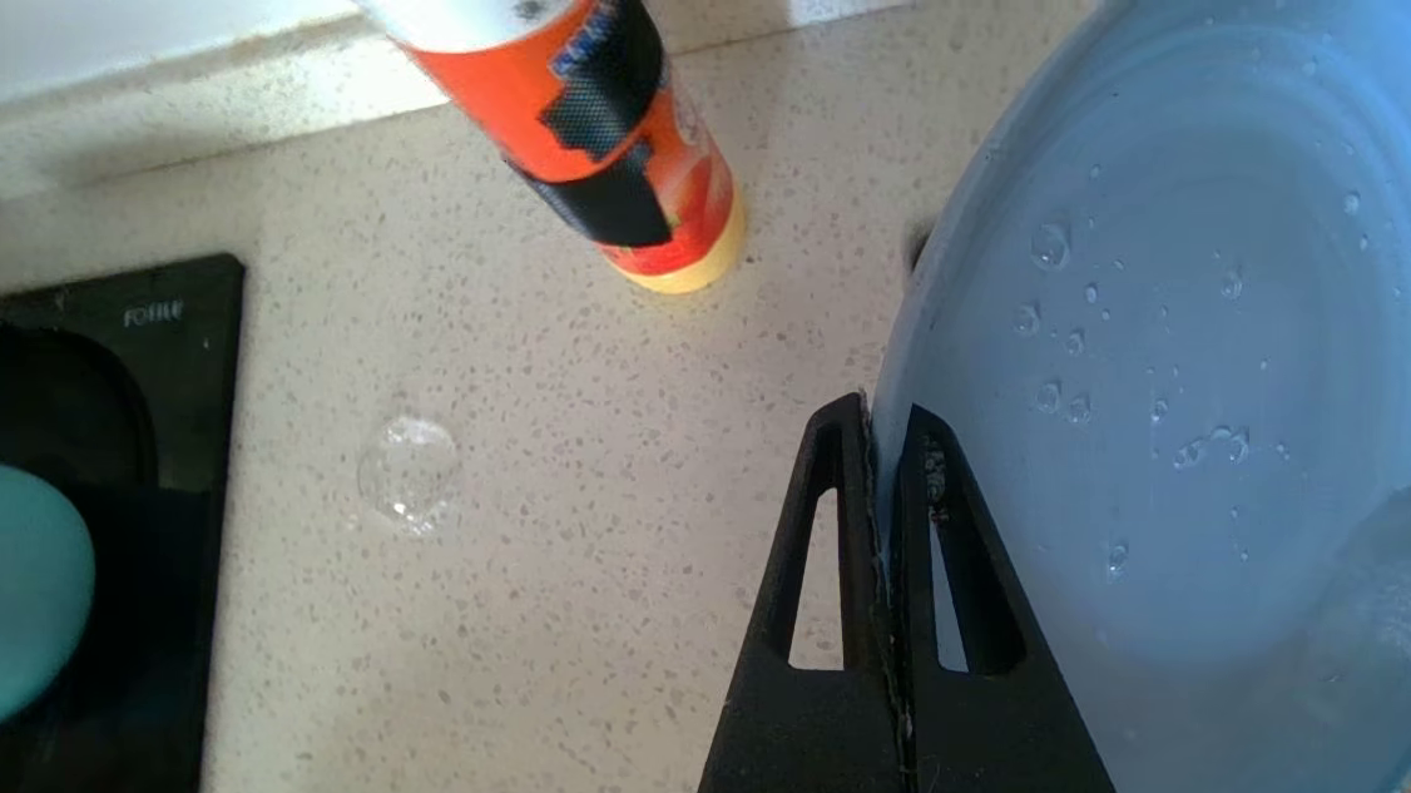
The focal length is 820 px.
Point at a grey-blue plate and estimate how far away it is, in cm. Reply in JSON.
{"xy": [1226, 414], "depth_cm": 18.0}
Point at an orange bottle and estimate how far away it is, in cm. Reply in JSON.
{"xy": [599, 137], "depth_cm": 20.5}
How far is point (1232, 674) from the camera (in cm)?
19.8
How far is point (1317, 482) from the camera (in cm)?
19.7
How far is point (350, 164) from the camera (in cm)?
35.2
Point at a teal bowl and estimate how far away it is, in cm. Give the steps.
Location: (23, 603)
Edges: (40, 479), (40, 695)
Size in pixels = 695 - 479 = 216 px
True size: about 8.6 cm
Distance from the camera = focal length * true size / size in pixels = 820 * 8.6 / 216 = 32.6 cm
